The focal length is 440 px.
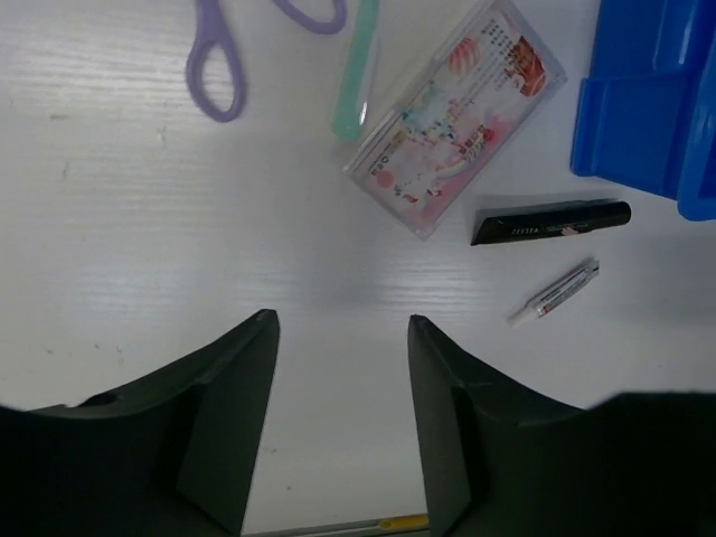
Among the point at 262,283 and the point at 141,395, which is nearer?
the point at 141,395

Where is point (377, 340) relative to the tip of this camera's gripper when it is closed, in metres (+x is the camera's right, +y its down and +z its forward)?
(0.019, 0.028, 0.137)

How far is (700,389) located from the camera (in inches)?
14.59

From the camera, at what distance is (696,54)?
17.6 cm

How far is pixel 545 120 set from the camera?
25.1 centimetres

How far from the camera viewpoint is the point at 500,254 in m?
0.280

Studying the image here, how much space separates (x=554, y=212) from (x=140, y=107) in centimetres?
23.1

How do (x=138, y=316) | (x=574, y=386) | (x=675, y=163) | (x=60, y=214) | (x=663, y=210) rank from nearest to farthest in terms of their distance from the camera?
(x=675, y=163)
(x=60, y=214)
(x=138, y=316)
(x=663, y=210)
(x=574, y=386)

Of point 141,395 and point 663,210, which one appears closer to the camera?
point 141,395

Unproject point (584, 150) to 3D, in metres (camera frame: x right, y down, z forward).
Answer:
(0.132, -0.071, 0.255)

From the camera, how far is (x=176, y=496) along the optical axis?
6.8 cm

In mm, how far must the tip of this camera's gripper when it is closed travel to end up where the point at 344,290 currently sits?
118

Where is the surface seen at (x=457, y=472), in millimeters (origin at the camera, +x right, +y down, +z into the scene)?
(16, 33, 73)

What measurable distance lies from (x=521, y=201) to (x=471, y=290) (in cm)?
6.3

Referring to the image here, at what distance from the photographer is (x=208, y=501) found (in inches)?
3.23

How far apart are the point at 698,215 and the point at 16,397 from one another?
1.211 feet

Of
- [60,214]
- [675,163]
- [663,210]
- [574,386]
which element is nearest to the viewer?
[675,163]

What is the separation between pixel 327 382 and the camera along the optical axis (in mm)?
292

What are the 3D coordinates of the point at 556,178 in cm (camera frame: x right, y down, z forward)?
(12.1, -5.7, 26.6)

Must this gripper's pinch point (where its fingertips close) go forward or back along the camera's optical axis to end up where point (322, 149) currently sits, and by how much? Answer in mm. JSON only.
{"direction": "forward", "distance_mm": 83}

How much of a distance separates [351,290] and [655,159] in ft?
0.557

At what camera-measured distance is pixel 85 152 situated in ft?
0.692

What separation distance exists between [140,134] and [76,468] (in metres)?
0.201

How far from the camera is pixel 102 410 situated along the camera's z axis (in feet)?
0.214

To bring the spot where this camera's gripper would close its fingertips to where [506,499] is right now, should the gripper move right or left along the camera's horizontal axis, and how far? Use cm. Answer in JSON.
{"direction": "right", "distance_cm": 2.6}

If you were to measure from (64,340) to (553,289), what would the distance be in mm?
302

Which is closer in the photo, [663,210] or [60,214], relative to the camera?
[60,214]
